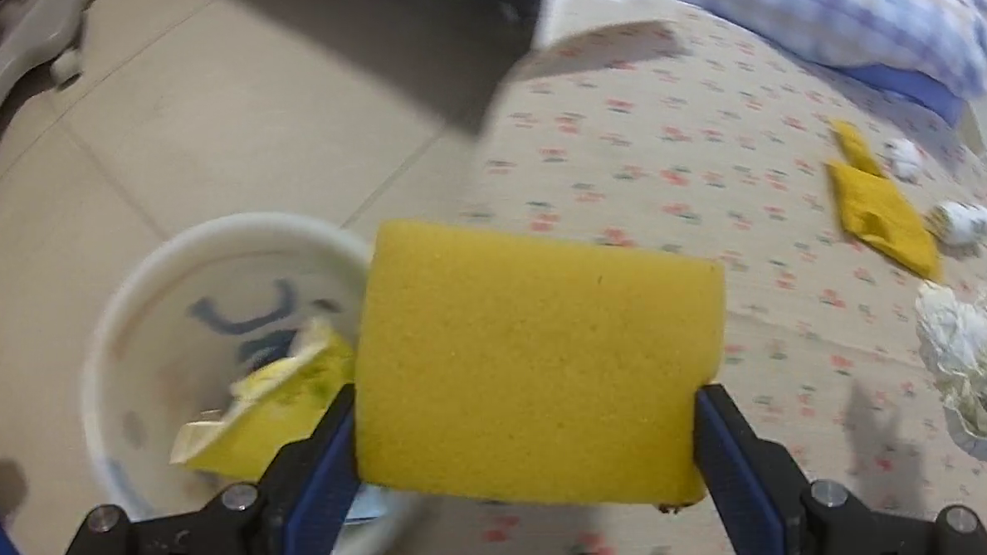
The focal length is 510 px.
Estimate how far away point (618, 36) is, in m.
0.365
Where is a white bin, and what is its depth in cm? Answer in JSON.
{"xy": [138, 321], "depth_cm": 21.0}
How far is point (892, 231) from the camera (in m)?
0.307
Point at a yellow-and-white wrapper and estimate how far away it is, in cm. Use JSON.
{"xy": [277, 395], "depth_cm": 24.0}
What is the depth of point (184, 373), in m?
0.267
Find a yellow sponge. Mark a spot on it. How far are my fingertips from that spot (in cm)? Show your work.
Where the fingertips would meet: at (531, 396), depth ≈ 13.1 cm
Yellow sponge: at (539, 364), depth ≈ 10.5 cm
Forward = object depth − fingertip depth = 10.5 − 13.1 = -2.6 cm
Right of the fingertips ≈ 0.2 cm
Down from the fingertips ≈ -1.4 cm
Distance = √(forward² + right² + down²) = √((-2.6)² + 0.2² + (-1.4)²) = 3.0 cm
